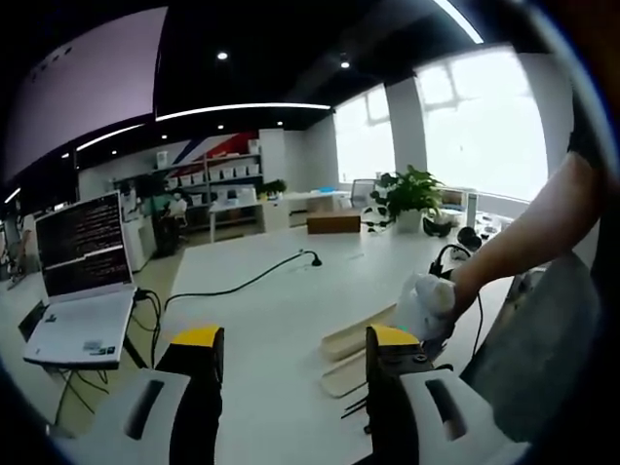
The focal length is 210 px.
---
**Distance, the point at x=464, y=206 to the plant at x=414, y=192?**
1.14 meters.

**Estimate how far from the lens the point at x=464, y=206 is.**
1.62 meters.

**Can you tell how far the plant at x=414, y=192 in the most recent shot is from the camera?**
1.02 meters.

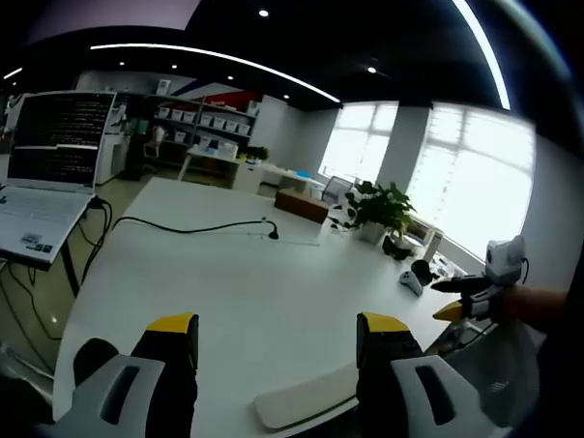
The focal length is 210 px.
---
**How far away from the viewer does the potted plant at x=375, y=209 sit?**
1.06 meters.

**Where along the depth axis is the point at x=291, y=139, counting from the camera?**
6.01 meters.

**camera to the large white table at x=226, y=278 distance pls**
0.45 meters.

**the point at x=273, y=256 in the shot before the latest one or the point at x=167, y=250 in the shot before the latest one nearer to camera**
The point at x=273, y=256 in the shot before the latest one.

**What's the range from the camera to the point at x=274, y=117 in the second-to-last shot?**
5.64 meters.

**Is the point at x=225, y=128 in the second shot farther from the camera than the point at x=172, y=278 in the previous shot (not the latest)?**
Yes.

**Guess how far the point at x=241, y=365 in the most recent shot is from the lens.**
0.25 meters.

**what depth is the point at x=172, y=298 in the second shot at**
0.32 meters.

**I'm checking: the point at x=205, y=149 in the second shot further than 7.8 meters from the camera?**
No.

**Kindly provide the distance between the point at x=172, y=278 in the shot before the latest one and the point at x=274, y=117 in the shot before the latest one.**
5.36 meters.

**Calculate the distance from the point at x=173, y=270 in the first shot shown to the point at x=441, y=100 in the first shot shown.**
4.94 meters.

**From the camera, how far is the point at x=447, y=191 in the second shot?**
2.09 meters.

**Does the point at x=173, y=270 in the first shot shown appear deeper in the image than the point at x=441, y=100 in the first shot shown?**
Yes.

